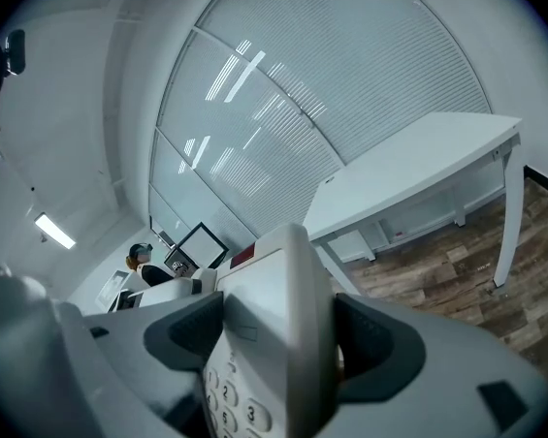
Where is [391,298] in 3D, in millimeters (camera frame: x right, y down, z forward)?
(721, 493, 692)

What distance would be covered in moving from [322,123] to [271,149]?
0.387 m

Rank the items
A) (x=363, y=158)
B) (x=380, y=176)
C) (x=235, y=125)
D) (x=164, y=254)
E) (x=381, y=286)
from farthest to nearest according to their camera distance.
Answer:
(x=164, y=254) > (x=235, y=125) > (x=381, y=286) > (x=363, y=158) > (x=380, y=176)

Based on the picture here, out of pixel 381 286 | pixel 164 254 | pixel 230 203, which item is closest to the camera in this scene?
pixel 381 286

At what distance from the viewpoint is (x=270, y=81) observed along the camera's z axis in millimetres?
698

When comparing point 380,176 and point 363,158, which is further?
point 363,158

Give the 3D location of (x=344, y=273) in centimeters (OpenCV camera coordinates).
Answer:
(29.1, 22.6, 54.9)

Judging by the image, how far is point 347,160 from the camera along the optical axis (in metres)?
0.813

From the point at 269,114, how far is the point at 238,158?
0.423 m

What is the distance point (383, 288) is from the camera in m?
0.786

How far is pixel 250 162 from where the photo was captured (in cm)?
109.3

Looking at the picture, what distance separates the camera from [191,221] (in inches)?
76.27

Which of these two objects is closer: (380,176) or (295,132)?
(380,176)

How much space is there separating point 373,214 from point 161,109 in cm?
197.4

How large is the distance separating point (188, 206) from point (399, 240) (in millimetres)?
2273

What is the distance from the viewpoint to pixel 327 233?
433 mm

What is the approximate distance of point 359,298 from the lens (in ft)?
0.213

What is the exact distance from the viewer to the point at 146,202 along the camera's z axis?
2.307 metres

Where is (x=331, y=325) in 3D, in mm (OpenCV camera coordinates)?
(29, 55, 63)

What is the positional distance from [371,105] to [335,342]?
3.275 ft

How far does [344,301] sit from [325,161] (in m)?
0.957

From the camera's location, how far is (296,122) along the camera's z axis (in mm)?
814

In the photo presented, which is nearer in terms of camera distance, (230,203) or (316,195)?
(316,195)
